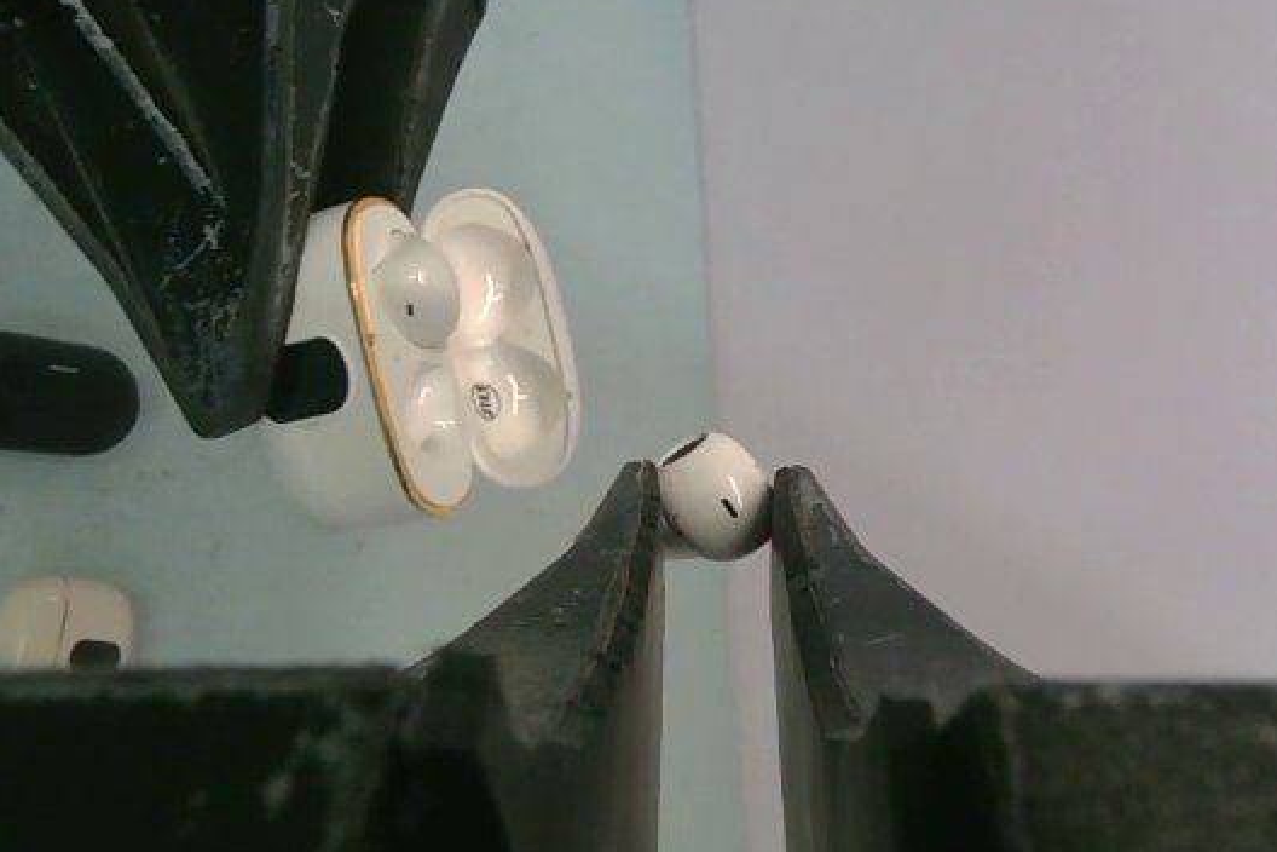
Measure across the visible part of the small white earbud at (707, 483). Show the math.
Actual size ≈ 1.7 cm
Edges: (682, 445), (752, 550)
Apparent size = √((752 - 682)² + (550 - 445)²) = 126 px
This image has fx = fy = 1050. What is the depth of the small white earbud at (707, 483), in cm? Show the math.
Distance from the camera = focal length · actual size / apparent size = 1050 · 1.7 / 126 = 14.2 cm
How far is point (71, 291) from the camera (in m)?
0.383
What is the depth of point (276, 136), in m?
0.151
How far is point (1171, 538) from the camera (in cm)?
67.9
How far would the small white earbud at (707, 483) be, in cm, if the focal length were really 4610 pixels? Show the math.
Distance from the camera = focal length · actual size / apparent size = 4610 · 1.7 / 126 = 62.2 cm
